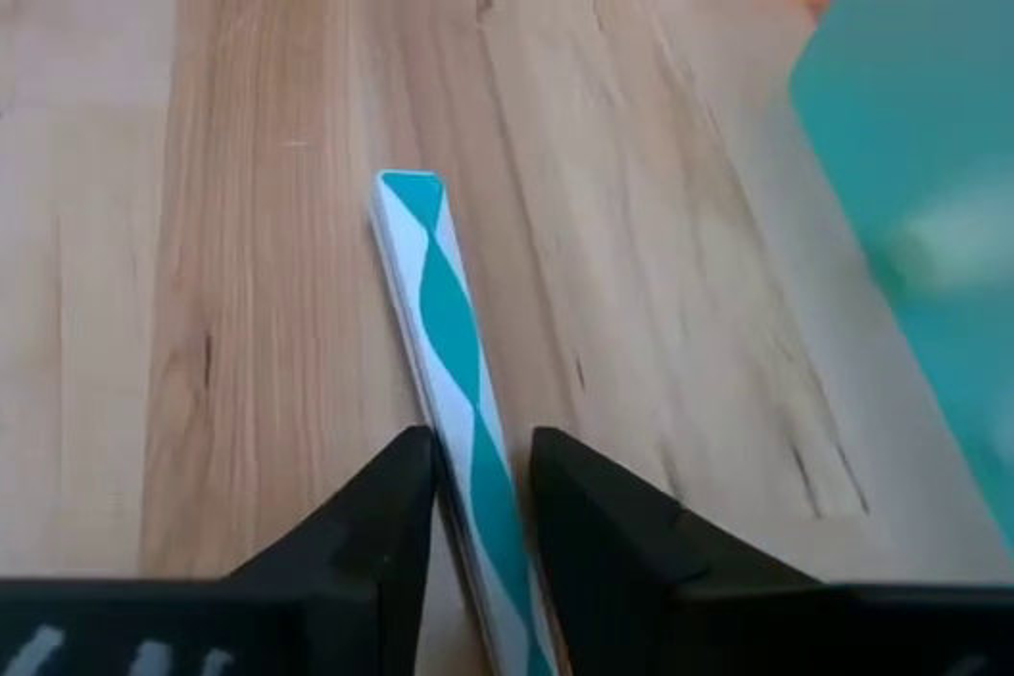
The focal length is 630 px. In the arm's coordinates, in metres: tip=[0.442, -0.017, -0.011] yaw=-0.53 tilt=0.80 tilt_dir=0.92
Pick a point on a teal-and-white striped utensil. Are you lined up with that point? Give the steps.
Teal-and-white striped utensil: pixel (444, 346)
Where the gripper would land, going straight down: (485, 455)
Error right in the image ~ -0.008 m
Error up in the image ~ 0.016 m
Image right, in the arm's axes = (cos(yaw), sin(yaw)) = (cos(-0.53), sin(-0.53)) = (0.863, -0.506)
Image up, in the arm's axes = (-sin(yaw), cos(yaw)) = (0.506, 0.863)
Move = error right * image right + error up * image up = -0.008 * (0.863, -0.506) + 0.016 * (0.506, 0.863) = (0.001, 0.018) m
Goal = tip + move = (0.442, -0.017) + (0.001, 0.018) = (0.443, 0.001) m
Length of the move = sqrt(0.001**2 + 0.018**2) = 0.018 m
Lined up (within 0.02 m)? 0.018 < 0.02, so yes
